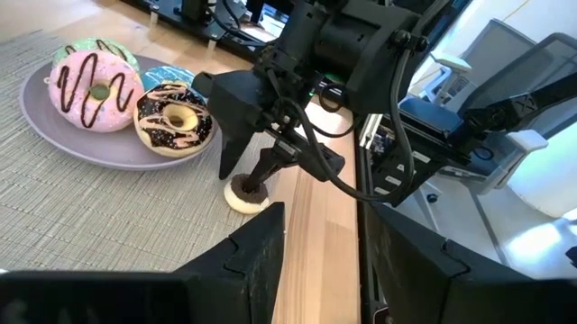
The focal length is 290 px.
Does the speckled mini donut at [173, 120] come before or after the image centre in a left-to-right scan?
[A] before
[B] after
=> A
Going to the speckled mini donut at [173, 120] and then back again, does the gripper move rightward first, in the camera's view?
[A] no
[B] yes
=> A
